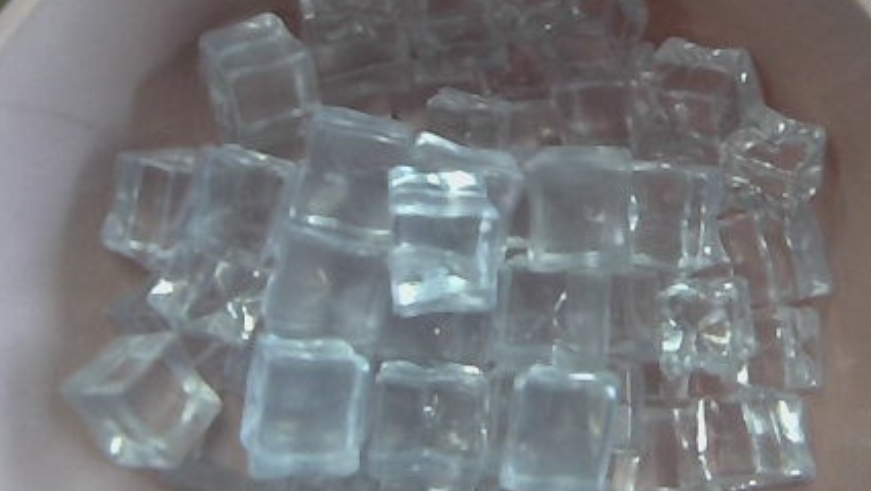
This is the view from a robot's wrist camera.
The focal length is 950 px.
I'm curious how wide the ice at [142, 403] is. roughly 27 millimeters
